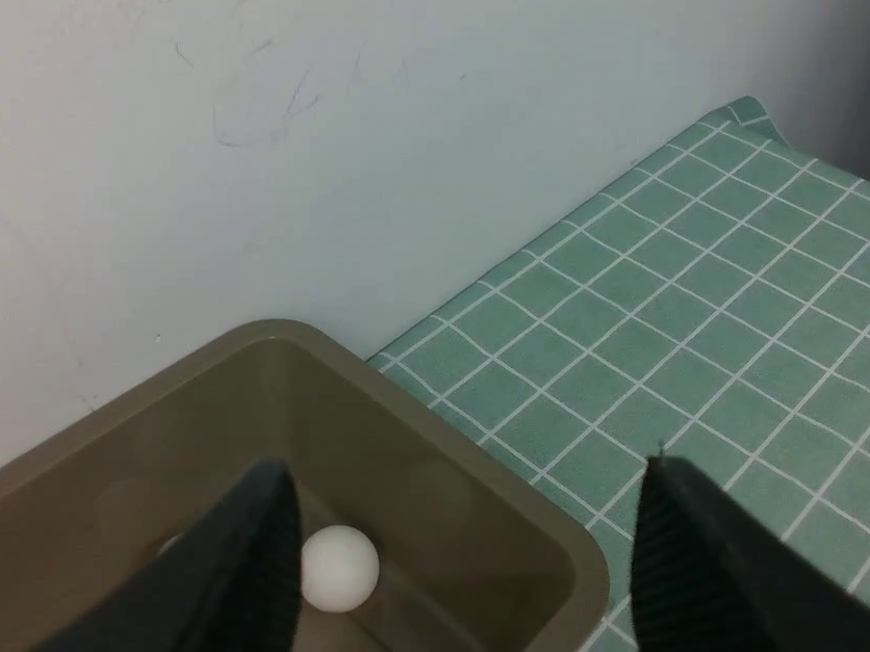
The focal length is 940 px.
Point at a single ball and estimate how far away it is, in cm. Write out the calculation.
Pixel: (339, 568)
Edge pixels: (340, 524), (340, 613)
Apparent size = 613 - 524 = 89 px
Real size ≈ 4.0 cm
Distance from the camera = focal length * real size / apparent size = 940 * 4.0 / 89 = 42.2 cm
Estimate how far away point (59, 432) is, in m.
0.438
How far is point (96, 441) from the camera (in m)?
0.425
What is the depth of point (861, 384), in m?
0.613
